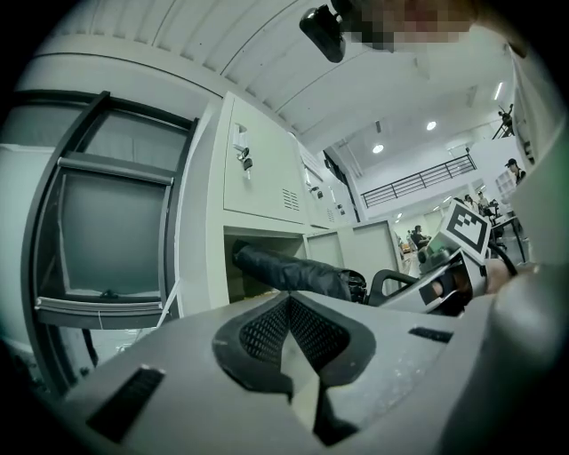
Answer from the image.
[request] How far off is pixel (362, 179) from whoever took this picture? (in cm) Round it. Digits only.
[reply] 550
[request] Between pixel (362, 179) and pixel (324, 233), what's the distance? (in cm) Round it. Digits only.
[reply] 652
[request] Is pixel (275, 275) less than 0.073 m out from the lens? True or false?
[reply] false
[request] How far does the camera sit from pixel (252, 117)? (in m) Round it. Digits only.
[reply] 0.37
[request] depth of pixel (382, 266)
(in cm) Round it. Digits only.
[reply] 31
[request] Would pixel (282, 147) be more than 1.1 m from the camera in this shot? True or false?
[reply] false
